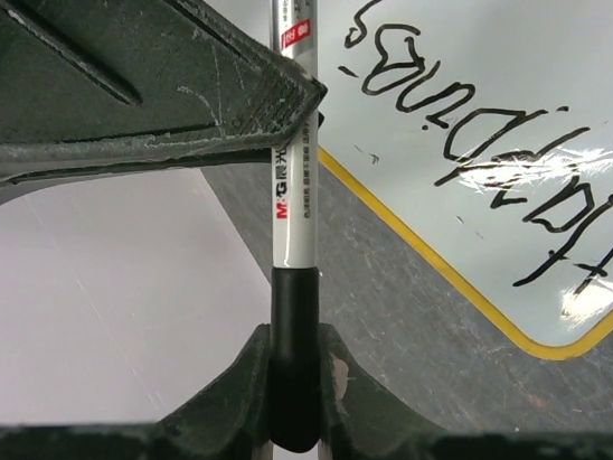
Is the whiteboard at (544, 133) positioned to the left or right of the gripper in this frame? Answer: right
find the forward offset of the whiteboard at (544, 133) from the fingertips along the gripper's pointing direction Answer: 10.1 cm
